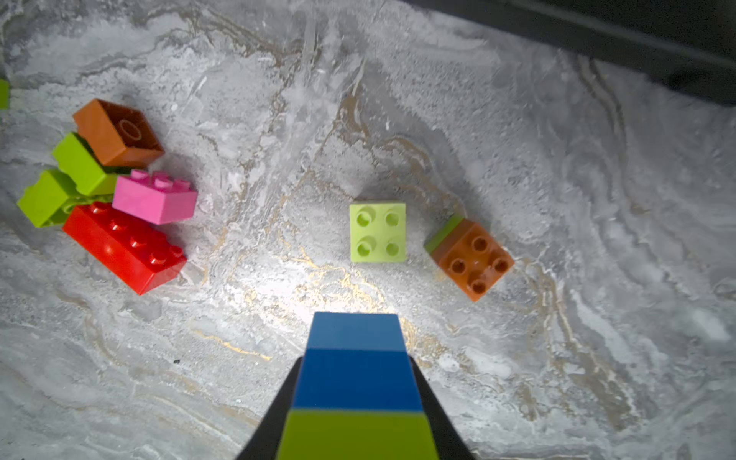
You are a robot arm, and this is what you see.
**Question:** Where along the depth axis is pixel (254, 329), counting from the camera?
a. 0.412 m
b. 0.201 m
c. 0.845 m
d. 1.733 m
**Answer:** b

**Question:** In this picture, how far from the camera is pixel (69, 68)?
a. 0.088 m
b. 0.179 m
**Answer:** b

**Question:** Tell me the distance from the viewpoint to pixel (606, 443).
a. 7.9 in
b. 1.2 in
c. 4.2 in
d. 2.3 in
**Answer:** a

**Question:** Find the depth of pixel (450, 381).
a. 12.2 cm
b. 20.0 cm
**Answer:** b

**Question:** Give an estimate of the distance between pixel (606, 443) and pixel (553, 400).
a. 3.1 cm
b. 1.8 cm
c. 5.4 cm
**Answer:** c

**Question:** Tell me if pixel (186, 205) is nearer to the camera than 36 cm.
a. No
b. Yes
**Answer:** b

